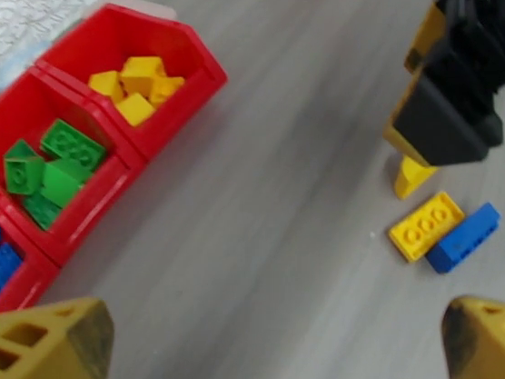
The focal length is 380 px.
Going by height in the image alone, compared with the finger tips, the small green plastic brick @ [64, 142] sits higher.
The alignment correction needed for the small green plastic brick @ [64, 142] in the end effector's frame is 20cm to the left and 7cm down.
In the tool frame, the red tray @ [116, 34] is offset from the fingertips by 19cm to the left, 1cm up and 38cm forward.
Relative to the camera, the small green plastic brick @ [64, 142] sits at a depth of 33cm.
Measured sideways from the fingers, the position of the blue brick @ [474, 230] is 16cm to the right.
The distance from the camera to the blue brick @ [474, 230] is 26cm.
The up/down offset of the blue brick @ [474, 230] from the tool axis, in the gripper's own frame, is 10cm down.
